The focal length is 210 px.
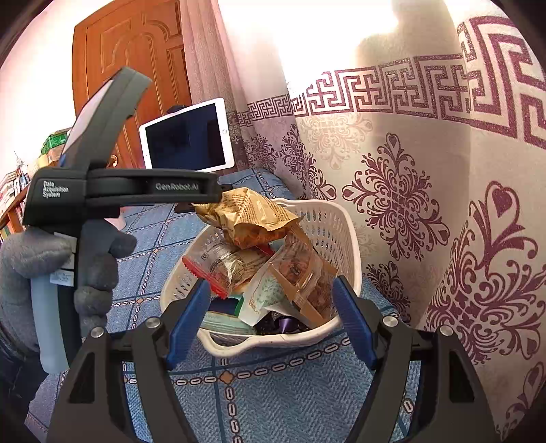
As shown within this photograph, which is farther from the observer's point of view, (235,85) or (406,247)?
(235,85)

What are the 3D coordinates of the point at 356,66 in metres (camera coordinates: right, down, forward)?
(0.085, -0.159, 0.154)

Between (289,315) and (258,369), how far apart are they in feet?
0.255

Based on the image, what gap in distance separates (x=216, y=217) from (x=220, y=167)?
0.314 m

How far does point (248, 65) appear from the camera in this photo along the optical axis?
1.268 feet

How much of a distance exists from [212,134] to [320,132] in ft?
0.975

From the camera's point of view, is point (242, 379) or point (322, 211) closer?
point (242, 379)

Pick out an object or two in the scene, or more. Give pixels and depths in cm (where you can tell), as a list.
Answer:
- snack-heaped basket (345, 239)
- gold packet (253, 218): 15.9 cm

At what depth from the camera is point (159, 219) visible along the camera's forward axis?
18.84 inches

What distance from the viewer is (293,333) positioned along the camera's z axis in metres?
0.106

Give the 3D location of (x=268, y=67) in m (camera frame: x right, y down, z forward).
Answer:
(-0.008, -0.336, 0.357)

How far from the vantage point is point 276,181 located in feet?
1.697

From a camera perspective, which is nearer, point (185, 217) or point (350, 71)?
point (350, 71)

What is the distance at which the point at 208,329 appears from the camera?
14.5 cm

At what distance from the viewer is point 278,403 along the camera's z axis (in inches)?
4.65

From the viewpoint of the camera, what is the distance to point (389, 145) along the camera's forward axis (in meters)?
0.172

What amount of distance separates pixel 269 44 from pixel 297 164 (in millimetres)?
284

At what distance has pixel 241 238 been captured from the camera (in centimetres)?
16.4
